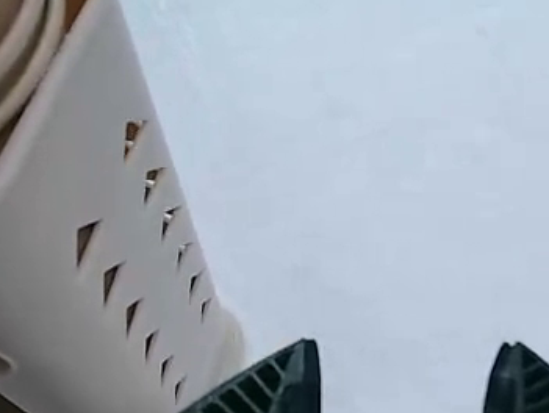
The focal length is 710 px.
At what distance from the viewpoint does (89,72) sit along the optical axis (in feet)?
0.432

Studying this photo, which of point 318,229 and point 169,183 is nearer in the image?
point 169,183

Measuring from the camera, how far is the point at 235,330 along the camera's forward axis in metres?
0.256

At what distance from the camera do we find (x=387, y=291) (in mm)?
264

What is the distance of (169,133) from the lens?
0.324m

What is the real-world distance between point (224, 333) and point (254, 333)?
0.86 inches

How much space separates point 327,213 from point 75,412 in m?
0.143

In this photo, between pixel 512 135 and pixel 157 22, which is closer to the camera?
pixel 512 135

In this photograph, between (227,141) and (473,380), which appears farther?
(227,141)

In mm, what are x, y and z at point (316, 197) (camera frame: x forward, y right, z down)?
(294, 17, -4)

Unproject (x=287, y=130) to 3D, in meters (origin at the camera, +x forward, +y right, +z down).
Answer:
(0.316, 0.006, -0.033)

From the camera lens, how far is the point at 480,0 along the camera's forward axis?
0.347 meters

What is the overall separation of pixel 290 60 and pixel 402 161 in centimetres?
8.0

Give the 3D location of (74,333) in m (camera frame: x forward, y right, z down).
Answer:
(0.146, -0.040, 0.026)

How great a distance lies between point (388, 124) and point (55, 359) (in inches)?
7.88

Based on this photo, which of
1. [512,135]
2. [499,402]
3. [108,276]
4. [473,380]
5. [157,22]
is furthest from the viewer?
[157,22]

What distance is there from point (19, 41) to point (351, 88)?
0.223 metres

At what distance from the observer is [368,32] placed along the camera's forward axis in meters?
0.345

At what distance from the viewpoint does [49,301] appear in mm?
135

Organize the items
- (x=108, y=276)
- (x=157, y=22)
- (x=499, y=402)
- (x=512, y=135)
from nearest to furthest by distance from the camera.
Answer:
(x=499, y=402), (x=108, y=276), (x=512, y=135), (x=157, y=22)

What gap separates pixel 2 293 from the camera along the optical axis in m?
0.125

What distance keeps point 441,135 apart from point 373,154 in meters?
0.031

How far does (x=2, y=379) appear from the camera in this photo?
6.07 inches
